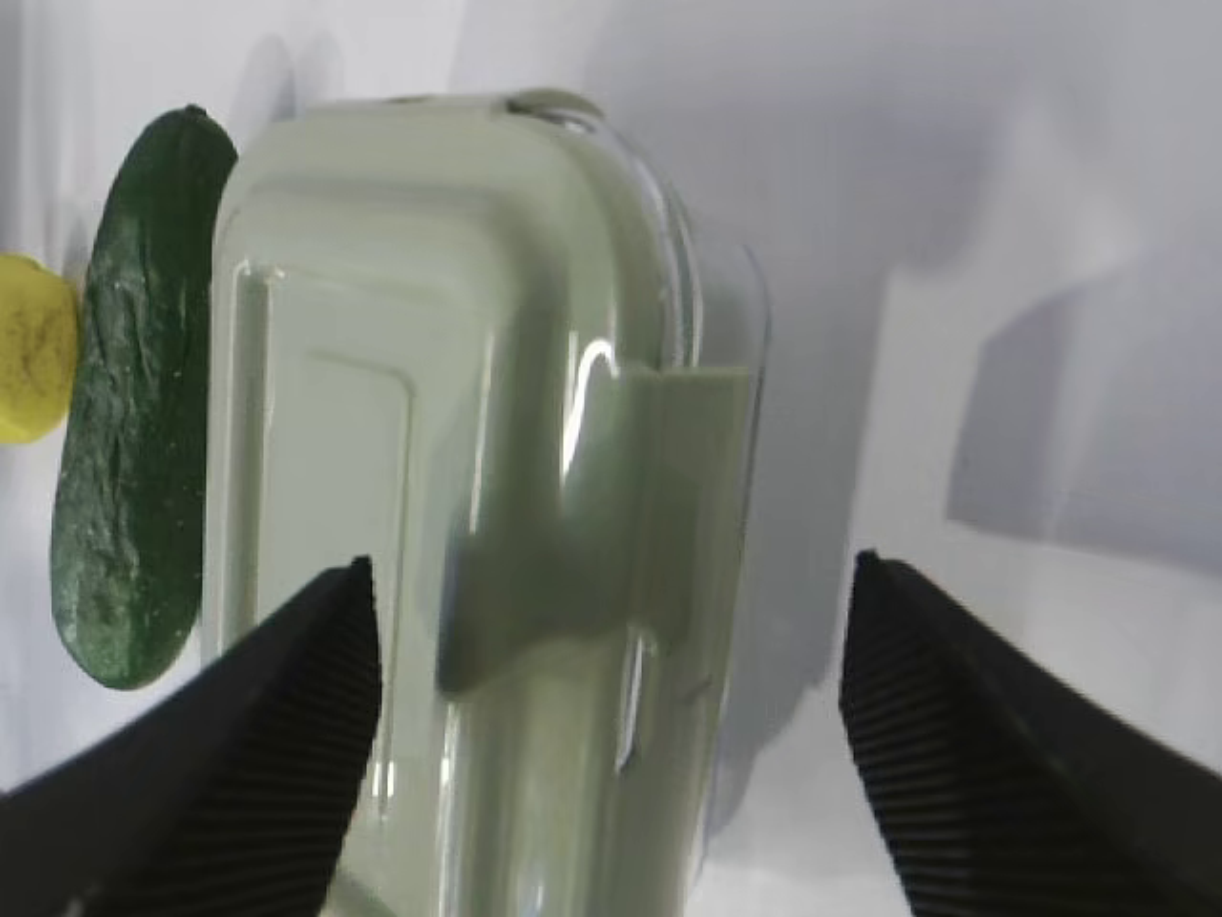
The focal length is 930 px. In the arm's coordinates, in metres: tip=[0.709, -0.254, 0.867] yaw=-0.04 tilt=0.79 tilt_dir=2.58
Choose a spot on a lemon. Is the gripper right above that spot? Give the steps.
Lemon: at (35, 297)
Where the gripper would land: (606, 619)
Gap right in the picture ~ -0.304 m
Gap up in the picture ~ 0.058 m
Picture right, in the arm's axes = (cos(yaw), sin(yaw)) = (cos(-0.04), sin(-0.04)) = (0.999, -0.040)
Picture up, in the arm's axes = (-sin(yaw), cos(yaw)) = (0.040, 0.999)
Move = gap right * picture right + gap up * picture up = -0.304 * (0.999, -0.040) + 0.058 * (0.040, 0.999) = (-0.301, 0.070) m
New position = tip + move = (0.709, -0.254) + (-0.301, 0.070) = (0.408, -0.184) m
Length of the move = sqrt((-0.301)**2 + 0.070**2) = 0.309 m
Lined up (within 0.02 m)? 0.309 >= 0.02, so no
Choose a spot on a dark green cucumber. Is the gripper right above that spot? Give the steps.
Dark green cucumber: at (128, 497)
Where the gripper would land: (606, 619)
Gap right in the picture ~ -0.193 m
Gap up in the picture ~ -0.004 m
Picture right, in the arm's axes = (cos(yaw), sin(yaw)) = (cos(-0.04), sin(-0.04)) = (0.999, -0.040)
Picture up, in the arm's axes = (-sin(yaw), cos(yaw)) = (0.040, 0.999)
Move = gap right * picture right + gap up * picture up = -0.193 * (0.999, -0.040) + (-0.004) * (0.040, 0.999) = (-0.193, 0.004) m
New position = tip + move = (0.709, -0.254) + (-0.193, 0.004) = (0.516, -0.250) m
Length of the move = sqrt((-0.193)**2 + 0.004**2) = 0.193 m
Lined up (within 0.02 m)? 0.193 >= 0.02, so no
